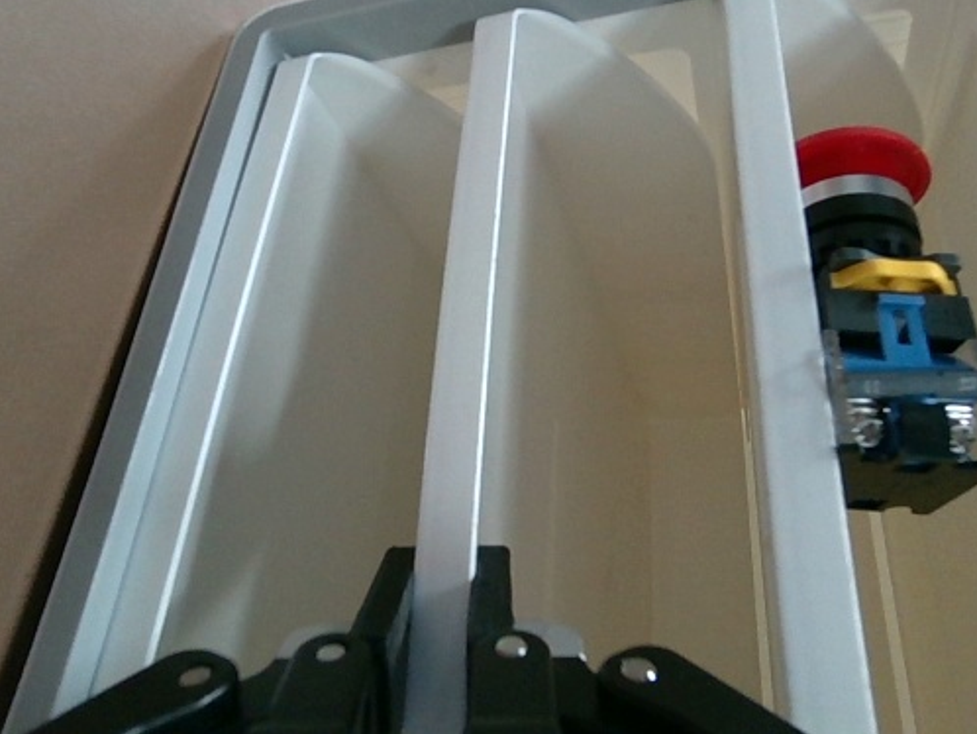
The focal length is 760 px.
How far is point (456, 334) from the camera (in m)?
0.170
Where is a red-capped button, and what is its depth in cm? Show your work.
Location: (864, 169)
Opposite edges: (798, 153), (930, 168)
Size in the image = √((930 − 798)² + (168 − 153)²) = 133 px
Physical size ≈ 2.9 cm
Depth = focal length × physical size ÷ size in the image = 760 × 2.9 ÷ 133 = 16.6 cm
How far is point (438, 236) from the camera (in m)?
0.282
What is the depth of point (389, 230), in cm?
26.2
